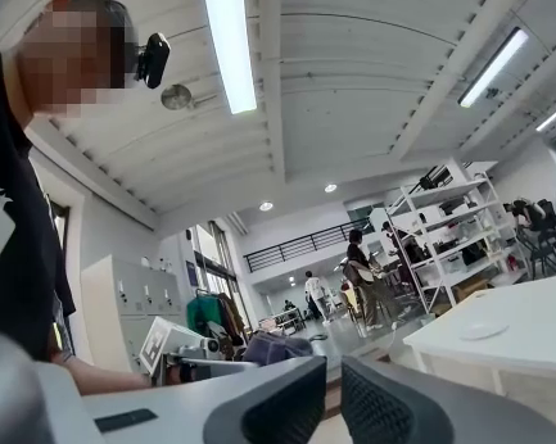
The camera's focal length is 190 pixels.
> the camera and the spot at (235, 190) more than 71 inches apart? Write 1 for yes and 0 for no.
1
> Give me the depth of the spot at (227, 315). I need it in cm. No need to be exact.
Its depth is about 289 centimeters.
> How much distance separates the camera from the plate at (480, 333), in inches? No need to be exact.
I'd estimate 14 inches.
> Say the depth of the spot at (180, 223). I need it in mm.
About 2823 millimeters.
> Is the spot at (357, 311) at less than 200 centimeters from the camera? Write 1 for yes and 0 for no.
0
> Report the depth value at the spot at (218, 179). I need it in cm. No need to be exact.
Roughly 267 centimeters.
